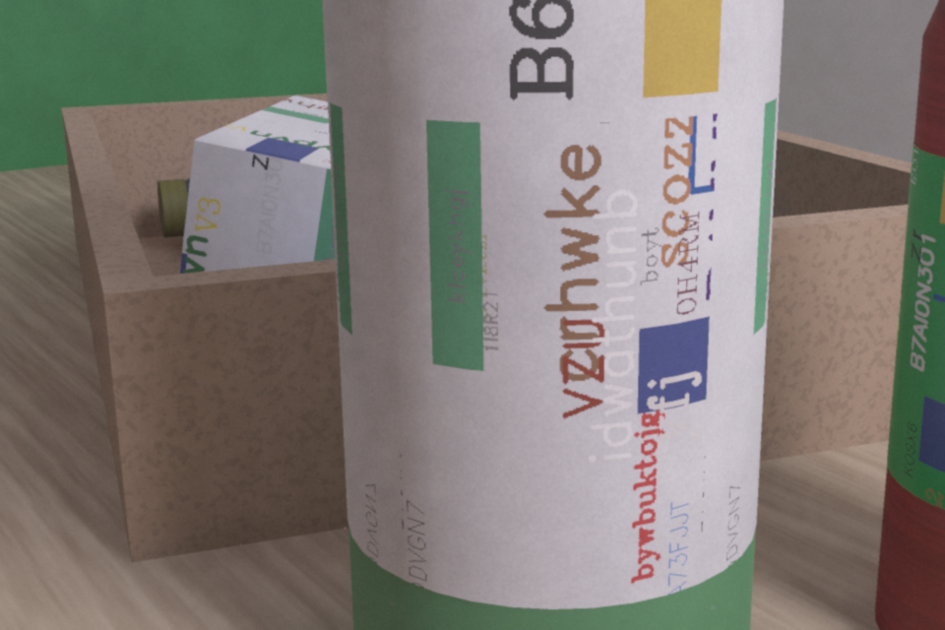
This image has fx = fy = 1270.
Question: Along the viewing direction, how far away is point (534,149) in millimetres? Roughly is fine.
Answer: Approx. 211 mm

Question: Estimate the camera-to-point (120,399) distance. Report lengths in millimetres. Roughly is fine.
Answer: Approx. 328 mm

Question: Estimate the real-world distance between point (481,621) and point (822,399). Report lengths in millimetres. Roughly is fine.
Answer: Approx. 197 mm

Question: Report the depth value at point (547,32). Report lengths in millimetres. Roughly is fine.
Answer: Approx. 206 mm

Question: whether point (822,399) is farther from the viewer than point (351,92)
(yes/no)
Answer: Yes

